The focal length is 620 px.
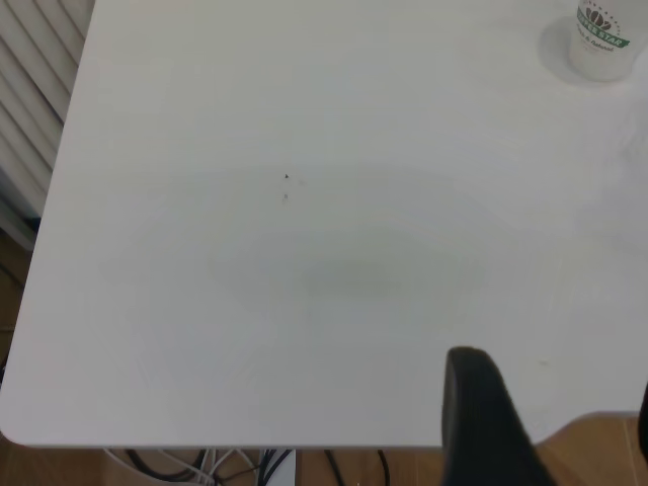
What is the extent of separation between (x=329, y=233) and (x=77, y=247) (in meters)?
0.221

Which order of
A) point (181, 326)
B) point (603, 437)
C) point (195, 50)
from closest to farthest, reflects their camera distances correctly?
1. point (181, 326)
2. point (195, 50)
3. point (603, 437)

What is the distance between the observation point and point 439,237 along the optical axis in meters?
0.525

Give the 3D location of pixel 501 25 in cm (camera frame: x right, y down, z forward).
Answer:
(16.9, -22.3, 61.9)

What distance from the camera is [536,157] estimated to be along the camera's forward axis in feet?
1.810

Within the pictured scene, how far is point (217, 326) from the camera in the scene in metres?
0.505

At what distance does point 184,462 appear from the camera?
1.252 m

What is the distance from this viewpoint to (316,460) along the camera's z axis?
123.5cm

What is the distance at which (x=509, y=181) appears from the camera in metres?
0.543

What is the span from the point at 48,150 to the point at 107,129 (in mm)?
350

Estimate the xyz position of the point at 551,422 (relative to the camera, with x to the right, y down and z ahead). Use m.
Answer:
(0.160, 0.126, 0.455)

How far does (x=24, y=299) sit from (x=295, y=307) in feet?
0.753

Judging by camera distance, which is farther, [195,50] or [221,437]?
[195,50]

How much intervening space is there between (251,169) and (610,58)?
33.2 centimetres

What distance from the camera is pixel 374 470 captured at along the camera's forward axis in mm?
1216

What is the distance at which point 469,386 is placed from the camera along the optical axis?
0.106 meters

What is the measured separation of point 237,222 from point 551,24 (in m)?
0.364

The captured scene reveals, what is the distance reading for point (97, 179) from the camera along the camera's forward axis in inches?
22.67

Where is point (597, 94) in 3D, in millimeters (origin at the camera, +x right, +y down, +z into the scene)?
(245, -143, 575)

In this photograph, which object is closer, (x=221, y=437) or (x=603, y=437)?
(x=221, y=437)

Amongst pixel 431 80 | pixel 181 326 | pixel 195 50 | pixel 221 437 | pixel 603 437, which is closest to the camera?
pixel 221 437

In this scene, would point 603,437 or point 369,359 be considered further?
point 603,437

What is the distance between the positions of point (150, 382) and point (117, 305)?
7.4 cm
